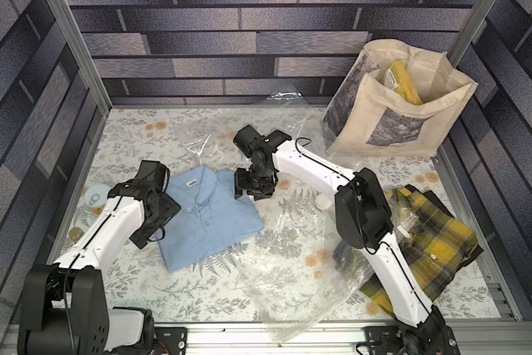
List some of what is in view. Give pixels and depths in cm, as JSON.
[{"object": "yellow item in tote", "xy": [396, 78], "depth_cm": 99.1}, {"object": "beige canvas tote bag", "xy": [385, 98], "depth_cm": 89.1}]
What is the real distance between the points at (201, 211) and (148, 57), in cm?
53.9
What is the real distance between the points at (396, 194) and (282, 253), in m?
0.356
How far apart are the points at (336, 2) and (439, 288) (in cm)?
79.1
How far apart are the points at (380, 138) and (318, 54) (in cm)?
33.8
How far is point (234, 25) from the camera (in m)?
1.028
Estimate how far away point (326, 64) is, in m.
1.146
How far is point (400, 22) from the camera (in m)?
1.020
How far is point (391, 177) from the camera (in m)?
1.048
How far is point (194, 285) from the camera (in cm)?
84.2
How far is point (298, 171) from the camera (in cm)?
68.9
